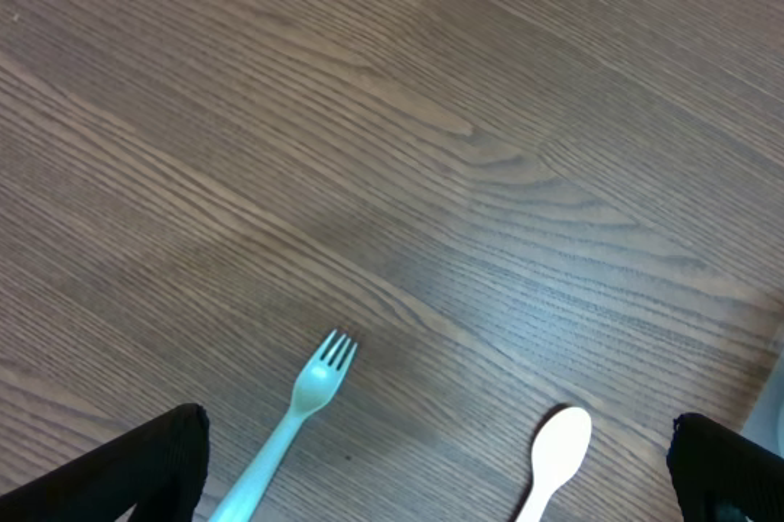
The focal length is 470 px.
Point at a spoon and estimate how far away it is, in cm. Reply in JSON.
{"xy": [562, 440], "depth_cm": 30.5}
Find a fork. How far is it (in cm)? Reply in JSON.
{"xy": [323, 374], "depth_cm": 29.8}
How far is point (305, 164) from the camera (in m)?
0.317
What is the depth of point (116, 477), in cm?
6.9
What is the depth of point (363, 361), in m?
0.307
